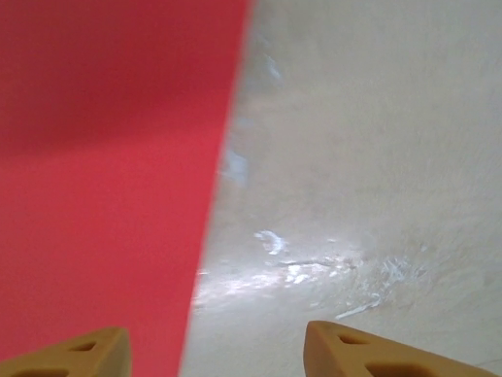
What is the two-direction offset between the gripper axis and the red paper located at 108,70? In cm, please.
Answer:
Left: 4.3 centimetres, up: 5.3 centimetres
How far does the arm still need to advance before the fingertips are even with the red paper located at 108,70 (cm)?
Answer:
About 9.0 centimetres
